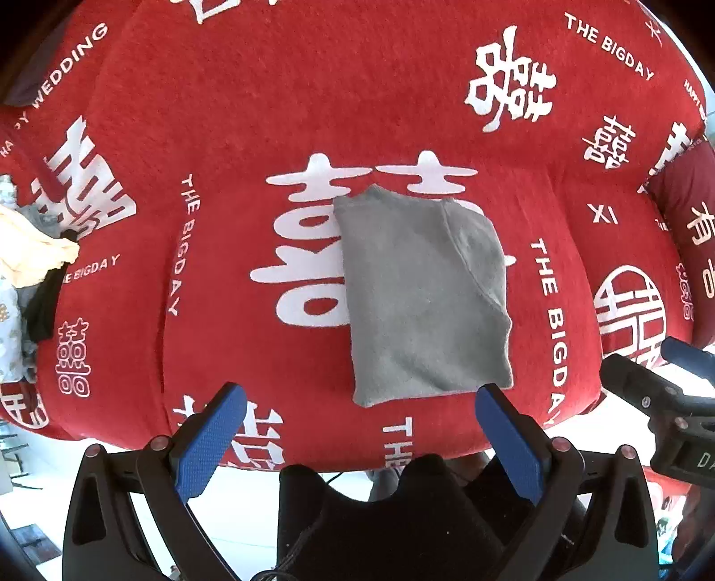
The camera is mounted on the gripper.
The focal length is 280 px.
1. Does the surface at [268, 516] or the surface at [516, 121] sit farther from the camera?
The surface at [268, 516].
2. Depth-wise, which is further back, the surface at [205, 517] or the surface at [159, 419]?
The surface at [205, 517].
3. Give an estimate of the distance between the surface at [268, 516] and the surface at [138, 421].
0.770 meters.
